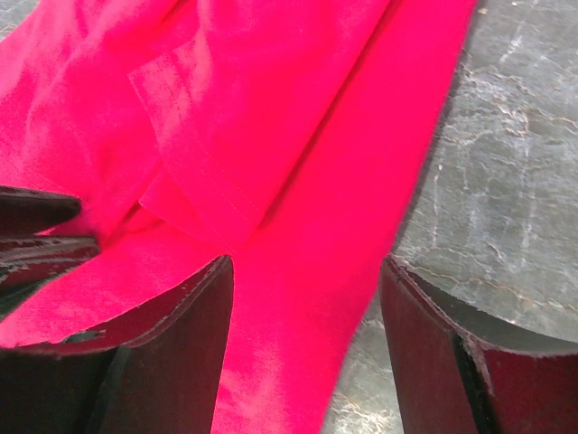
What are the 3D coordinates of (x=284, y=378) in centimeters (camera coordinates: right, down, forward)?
(-0.2, 7.2, 17.5)

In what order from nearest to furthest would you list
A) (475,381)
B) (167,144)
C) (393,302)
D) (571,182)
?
(475,381) < (393,302) < (571,182) < (167,144)

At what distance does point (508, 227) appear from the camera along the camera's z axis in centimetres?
15.2

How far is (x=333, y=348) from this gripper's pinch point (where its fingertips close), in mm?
46

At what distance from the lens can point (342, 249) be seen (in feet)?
0.559

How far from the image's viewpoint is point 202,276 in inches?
4.75

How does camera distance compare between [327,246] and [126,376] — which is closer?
[126,376]

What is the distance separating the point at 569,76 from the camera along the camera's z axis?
0.145 meters

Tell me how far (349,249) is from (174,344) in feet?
0.324

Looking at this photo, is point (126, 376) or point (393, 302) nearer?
point (126, 376)

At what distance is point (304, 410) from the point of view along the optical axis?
171 mm

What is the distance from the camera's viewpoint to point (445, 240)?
16.1 centimetres

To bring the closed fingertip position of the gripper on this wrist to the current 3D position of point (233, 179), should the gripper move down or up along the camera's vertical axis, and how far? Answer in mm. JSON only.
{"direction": "up", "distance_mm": 34}

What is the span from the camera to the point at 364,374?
0.567ft

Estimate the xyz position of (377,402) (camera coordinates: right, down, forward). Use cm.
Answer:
(4.0, 8.3, 17.1)

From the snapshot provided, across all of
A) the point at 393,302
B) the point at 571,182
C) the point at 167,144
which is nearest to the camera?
the point at 393,302

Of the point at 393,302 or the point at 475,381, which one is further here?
the point at 393,302

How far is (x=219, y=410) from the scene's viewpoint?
0.191 m

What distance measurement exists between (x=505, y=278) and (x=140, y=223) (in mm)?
171

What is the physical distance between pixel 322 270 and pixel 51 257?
0.380 ft

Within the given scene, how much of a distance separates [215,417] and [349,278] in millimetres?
97

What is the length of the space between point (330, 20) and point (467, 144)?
7.6 centimetres

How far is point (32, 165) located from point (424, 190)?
0.205m

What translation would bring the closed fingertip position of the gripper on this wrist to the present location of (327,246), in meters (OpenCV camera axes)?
(0.011, -0.004, 0.024)

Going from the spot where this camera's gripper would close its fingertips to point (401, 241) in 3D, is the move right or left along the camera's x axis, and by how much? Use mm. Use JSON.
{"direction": "right", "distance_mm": 42}

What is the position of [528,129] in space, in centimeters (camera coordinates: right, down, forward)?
(9.6, -3.5, 15.0)

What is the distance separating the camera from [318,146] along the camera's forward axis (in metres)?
0.175
